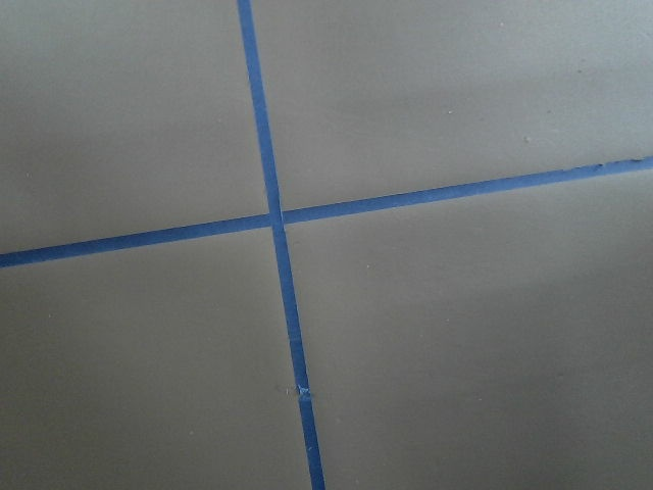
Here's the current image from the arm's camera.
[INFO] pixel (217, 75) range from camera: 35.7 cm.
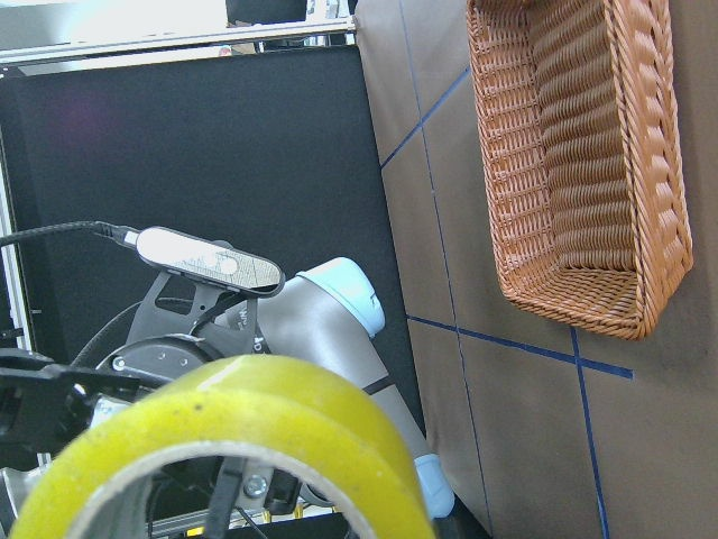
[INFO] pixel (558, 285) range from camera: 53.8 cm.
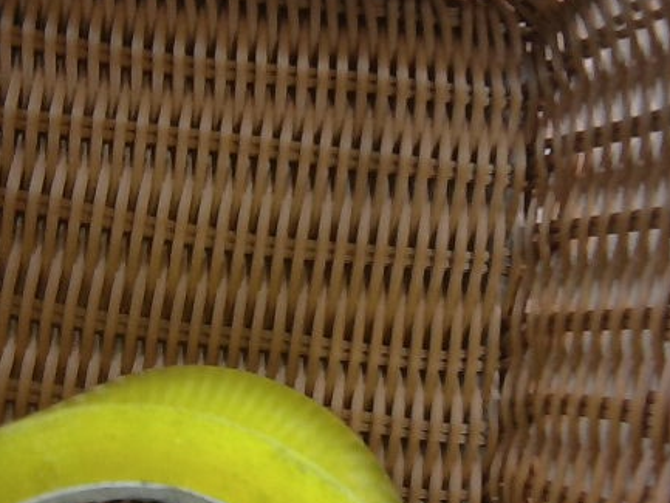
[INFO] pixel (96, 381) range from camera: 18.3 cm.
